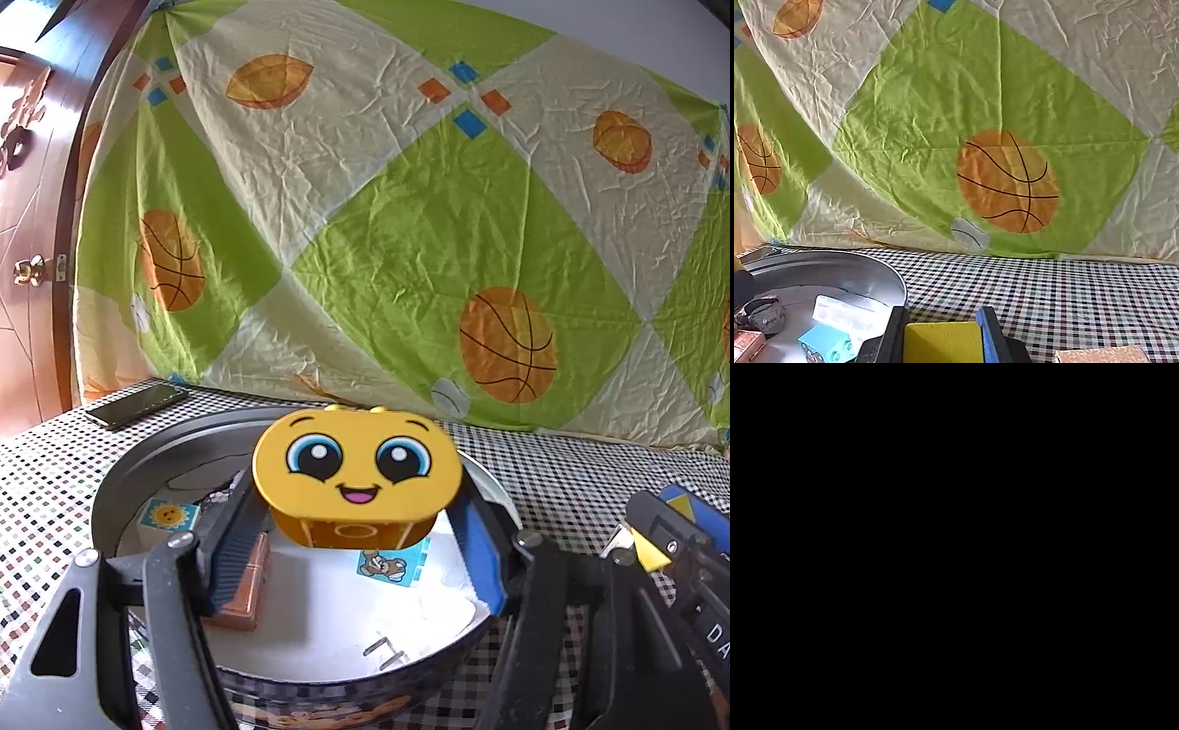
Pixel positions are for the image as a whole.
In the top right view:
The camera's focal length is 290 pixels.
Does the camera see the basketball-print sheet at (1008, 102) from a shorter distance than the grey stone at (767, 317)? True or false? False
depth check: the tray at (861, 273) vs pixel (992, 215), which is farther Pixel (992, 215), it's more distant.
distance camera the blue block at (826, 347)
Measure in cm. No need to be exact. Depth: 19cm.
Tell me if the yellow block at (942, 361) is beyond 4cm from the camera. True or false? True
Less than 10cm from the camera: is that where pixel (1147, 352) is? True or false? False
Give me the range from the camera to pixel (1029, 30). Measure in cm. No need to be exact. Close to 40cm.
